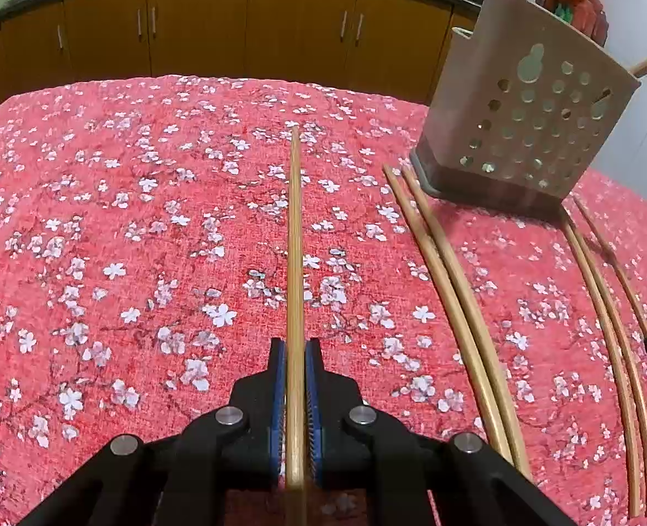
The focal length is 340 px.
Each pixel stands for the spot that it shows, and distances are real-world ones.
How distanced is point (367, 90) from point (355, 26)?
285 mm

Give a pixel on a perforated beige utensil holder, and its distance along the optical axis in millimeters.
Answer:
[525, 127], 173 millimeters

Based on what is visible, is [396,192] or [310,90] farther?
[310,90]

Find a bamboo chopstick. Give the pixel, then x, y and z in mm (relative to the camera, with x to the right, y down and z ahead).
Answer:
(294,248), at (-13, -7, 157)

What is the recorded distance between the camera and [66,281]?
0.417 feet

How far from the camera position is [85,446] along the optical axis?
8.7cm

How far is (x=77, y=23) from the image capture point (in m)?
0.80

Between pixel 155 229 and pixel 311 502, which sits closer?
pixel 311 502

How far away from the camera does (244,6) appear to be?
3.059ft

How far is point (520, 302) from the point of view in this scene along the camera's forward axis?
171 millimetres

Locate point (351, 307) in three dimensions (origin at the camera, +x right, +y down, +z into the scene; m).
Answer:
(0.013, 0.019, 0.150)

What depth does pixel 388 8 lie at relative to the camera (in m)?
0.98

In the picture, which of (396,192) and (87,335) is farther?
(396,192)

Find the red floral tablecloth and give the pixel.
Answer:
(75,237)

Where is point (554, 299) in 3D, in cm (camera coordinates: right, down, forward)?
(14.7, 2.2, 17.8)

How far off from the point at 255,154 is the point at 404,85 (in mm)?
1282

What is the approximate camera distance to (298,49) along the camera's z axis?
1095 millimetres

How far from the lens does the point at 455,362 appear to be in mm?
141

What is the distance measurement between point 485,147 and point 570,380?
147 mm

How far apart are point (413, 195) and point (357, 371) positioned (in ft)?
0.42
